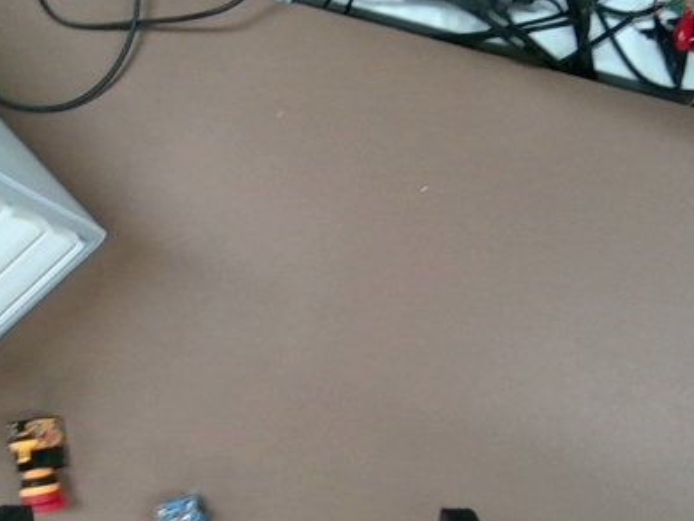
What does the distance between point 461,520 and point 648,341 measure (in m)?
0.49

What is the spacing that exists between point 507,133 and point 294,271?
8.44 inches

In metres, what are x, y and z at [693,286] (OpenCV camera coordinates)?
(0.281, 0.022, 0.587)

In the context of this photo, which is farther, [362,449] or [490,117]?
[490,117]

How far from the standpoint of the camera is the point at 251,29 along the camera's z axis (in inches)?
23.68

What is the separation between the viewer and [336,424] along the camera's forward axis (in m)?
0.56

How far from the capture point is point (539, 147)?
0.60 meters

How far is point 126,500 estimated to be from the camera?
547mm

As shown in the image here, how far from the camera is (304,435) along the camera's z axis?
1.837ft

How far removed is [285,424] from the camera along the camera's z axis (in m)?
0.56

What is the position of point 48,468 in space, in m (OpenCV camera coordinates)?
(-0.241, 0.169, 0.526)

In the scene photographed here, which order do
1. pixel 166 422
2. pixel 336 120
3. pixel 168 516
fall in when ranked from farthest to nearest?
pixel 336 120 > pixel 166 422 > pixel 168 516

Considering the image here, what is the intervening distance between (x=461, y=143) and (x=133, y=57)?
0.30 m

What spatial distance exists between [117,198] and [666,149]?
46.5 cm

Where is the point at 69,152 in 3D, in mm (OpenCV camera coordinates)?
(-243, -95, 582)

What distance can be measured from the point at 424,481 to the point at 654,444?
0.19 meters

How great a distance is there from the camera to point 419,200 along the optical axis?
58.8 centimetres

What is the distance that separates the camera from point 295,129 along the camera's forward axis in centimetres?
59.2

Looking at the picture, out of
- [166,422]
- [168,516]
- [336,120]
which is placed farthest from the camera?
[336,120]

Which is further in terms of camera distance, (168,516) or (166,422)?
(166,422)

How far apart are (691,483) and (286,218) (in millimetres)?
391

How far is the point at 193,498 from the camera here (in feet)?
1.74

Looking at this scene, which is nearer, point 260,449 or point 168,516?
point 168,516
